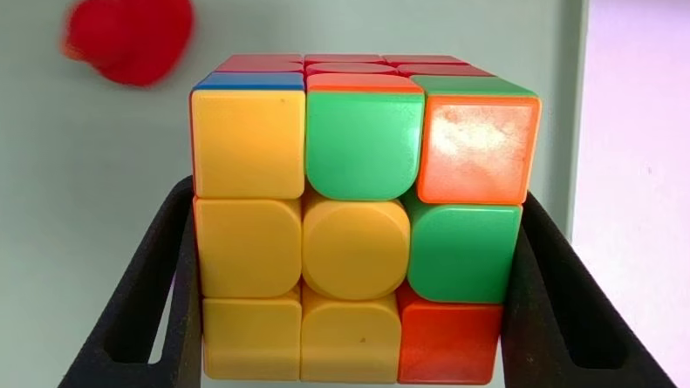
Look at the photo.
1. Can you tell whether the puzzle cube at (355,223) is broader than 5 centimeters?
no
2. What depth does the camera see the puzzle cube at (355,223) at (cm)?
10.6 centimeters
